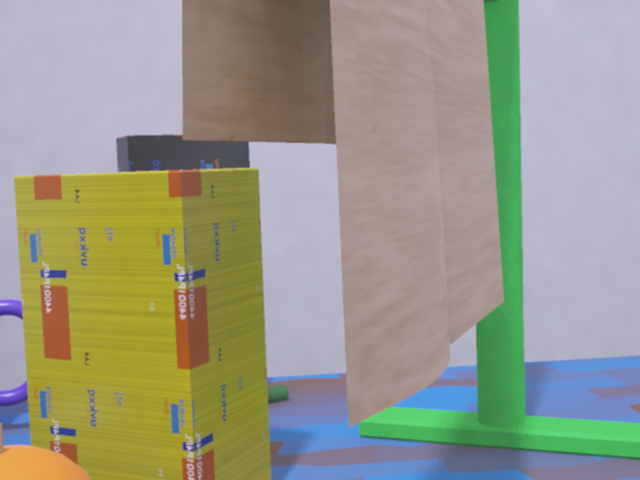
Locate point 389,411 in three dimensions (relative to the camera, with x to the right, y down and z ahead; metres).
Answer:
(0.041, 0.102, 0.522)

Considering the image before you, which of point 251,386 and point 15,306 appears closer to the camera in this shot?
point 251,386

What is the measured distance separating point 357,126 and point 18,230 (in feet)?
0.794

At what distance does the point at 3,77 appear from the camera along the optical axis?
3.128 meters

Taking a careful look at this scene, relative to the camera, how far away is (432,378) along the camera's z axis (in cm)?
22.8

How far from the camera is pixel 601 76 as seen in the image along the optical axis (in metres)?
2.694

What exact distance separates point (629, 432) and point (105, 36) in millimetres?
2837

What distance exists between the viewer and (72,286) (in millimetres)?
380

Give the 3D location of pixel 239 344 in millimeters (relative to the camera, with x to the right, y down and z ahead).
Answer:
(-36, 47, 395)

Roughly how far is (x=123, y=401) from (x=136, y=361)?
0.064 ft

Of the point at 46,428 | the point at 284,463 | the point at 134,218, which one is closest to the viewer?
the point at 134,218

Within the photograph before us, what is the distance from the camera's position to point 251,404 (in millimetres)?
405

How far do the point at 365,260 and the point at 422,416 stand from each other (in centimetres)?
33.0

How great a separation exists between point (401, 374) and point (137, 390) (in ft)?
0.620

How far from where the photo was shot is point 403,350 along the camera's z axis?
0.213 meters

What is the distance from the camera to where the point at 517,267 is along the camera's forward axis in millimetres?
478

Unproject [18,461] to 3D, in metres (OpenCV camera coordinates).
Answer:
(-0.102, 0.075, 0.296)

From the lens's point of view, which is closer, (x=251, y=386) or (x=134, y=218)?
(x=134, y=218)

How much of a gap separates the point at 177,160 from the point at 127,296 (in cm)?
22.6

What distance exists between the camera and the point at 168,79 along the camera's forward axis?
2.996 m

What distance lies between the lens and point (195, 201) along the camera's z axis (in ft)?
1.186

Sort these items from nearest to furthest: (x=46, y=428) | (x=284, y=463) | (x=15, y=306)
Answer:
(x=46, y=428) < (x=284, y=463) < (x=15, y=306)
